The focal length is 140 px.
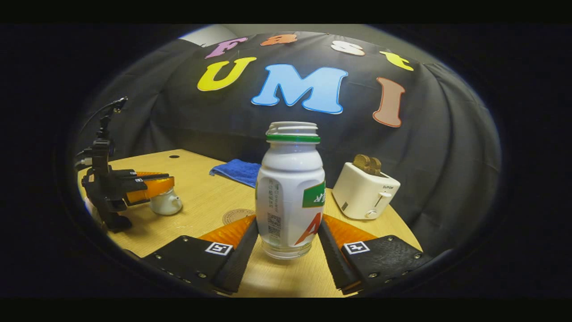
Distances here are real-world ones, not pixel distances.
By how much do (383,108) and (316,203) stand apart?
1.781 feet

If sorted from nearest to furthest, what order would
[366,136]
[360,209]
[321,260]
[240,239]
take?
[240,239], [321,260], [360,209], [366,136]

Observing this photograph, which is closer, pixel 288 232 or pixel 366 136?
pixel 288 232

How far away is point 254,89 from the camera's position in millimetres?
438

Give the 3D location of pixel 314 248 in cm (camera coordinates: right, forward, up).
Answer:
(5.4, 21.1, -16.4)

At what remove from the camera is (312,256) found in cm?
18.9

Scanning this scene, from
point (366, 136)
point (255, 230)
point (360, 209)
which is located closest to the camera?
point (255, 230)

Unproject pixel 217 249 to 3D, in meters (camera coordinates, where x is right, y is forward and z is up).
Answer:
(-0.044, 0.063, -0.056)

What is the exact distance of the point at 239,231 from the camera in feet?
0.333

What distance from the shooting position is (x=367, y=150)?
17.51 inches

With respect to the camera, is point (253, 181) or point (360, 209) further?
point (253, 181)

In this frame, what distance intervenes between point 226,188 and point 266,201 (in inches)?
12.24

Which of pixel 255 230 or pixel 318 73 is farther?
pixel 318 73

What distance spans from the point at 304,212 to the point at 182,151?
0.809 m

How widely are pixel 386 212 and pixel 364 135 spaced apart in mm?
344

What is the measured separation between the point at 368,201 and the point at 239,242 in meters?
0.318

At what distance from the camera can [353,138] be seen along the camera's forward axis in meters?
0.444

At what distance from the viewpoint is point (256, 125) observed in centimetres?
50.6

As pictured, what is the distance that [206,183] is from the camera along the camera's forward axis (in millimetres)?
364

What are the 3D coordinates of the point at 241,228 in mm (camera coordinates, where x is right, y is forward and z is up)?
(-40, 108, -59)

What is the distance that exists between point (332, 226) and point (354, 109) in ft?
1.559

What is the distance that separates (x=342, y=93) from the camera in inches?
15.02

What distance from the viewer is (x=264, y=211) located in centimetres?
10.7
